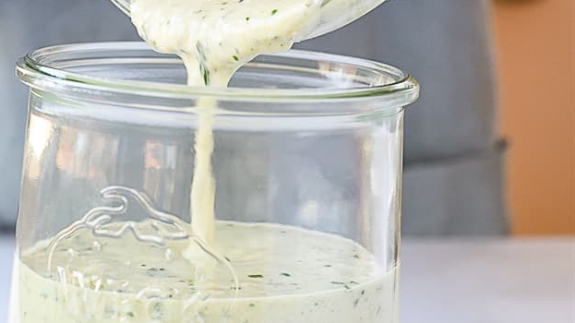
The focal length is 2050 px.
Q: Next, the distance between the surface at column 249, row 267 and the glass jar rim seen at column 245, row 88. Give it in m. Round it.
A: 0.09 m
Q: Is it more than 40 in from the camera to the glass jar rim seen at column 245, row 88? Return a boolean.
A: False
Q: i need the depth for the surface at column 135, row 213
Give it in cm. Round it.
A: 53 cm
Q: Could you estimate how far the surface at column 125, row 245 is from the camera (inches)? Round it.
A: 21 in
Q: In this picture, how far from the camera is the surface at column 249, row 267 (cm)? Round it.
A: 53 cm
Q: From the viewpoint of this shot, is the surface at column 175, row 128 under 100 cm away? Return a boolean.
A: True
